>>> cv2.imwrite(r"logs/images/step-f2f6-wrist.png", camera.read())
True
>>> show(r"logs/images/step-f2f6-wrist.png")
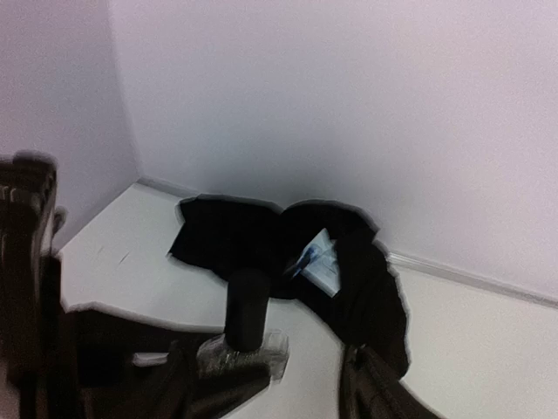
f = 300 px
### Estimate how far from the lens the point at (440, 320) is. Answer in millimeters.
405 mm.

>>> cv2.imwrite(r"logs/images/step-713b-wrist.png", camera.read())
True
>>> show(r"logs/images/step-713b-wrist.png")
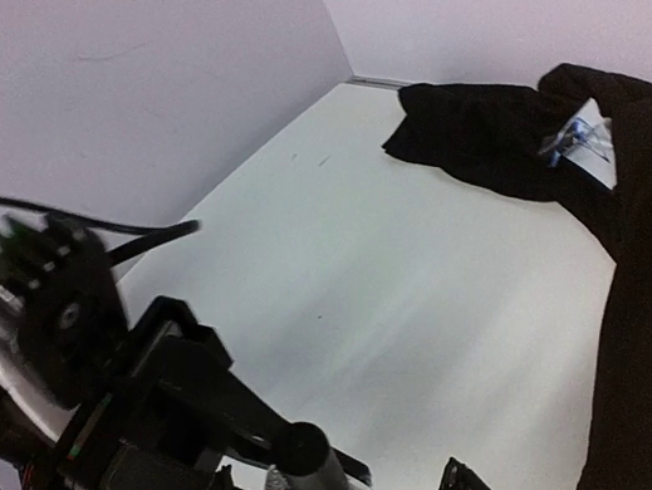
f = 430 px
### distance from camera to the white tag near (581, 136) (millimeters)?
373 mm.

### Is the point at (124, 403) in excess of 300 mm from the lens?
No.

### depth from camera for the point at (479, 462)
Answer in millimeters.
274 mm.

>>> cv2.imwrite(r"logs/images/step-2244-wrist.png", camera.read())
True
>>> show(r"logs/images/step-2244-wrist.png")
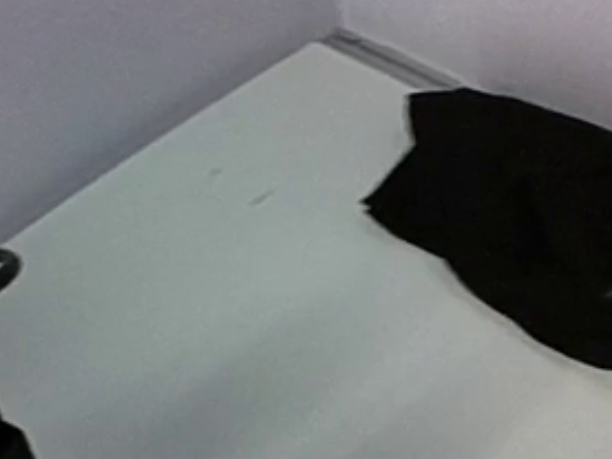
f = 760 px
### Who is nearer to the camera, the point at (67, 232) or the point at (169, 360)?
The point at (169, 360).

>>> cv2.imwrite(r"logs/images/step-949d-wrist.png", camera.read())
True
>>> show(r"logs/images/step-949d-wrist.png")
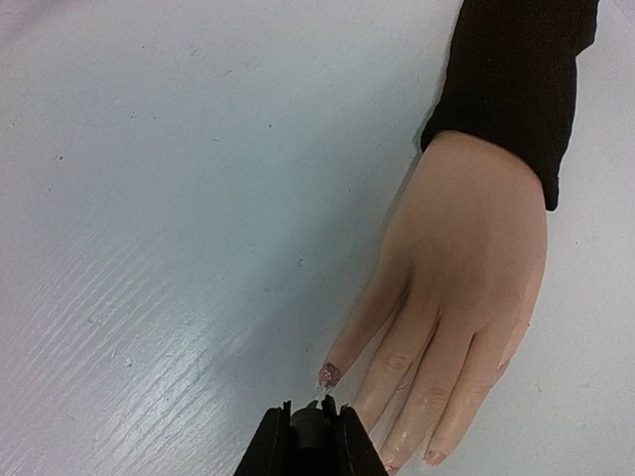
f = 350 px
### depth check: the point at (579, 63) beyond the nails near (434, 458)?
Yes.

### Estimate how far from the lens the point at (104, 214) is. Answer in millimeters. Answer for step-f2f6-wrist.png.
592 mm.

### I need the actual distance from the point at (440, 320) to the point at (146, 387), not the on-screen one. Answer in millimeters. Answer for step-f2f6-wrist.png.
471 mm.

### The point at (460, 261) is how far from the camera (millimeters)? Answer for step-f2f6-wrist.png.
503 mm.

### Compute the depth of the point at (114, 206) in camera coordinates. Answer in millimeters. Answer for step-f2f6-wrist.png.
612 mm.

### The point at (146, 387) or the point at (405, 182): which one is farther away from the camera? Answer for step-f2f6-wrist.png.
The point at (405, 182).

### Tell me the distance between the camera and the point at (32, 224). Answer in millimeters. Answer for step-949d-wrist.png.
137 mm.

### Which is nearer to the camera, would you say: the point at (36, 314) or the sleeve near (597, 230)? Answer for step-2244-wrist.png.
The sleeve near (597, 230).

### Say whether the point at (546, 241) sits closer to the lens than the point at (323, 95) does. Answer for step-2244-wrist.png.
Yes.

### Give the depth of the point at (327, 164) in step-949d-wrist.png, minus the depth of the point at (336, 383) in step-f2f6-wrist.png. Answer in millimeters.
-185 mm.

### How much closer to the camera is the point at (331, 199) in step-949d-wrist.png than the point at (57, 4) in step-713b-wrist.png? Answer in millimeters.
279 mm.

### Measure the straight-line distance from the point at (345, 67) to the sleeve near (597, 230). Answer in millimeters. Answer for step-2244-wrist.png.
356 mm.

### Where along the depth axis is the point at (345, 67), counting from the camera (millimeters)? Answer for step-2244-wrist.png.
764 mm.

